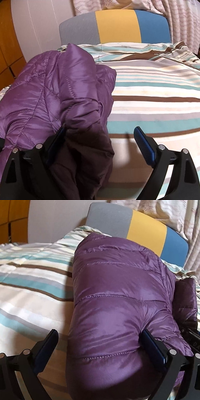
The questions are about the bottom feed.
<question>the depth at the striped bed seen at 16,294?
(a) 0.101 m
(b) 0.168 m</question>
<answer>b</answer>
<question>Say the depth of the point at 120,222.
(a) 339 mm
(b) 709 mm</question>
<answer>b</answer>
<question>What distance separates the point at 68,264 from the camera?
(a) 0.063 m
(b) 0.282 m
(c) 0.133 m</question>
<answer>b</answer>
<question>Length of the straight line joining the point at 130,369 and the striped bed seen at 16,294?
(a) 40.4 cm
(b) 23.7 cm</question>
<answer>b</answer>
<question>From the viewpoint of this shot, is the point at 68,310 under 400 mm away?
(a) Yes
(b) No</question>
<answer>a</answer>
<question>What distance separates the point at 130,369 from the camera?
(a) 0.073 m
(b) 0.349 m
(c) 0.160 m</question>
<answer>a</answer>
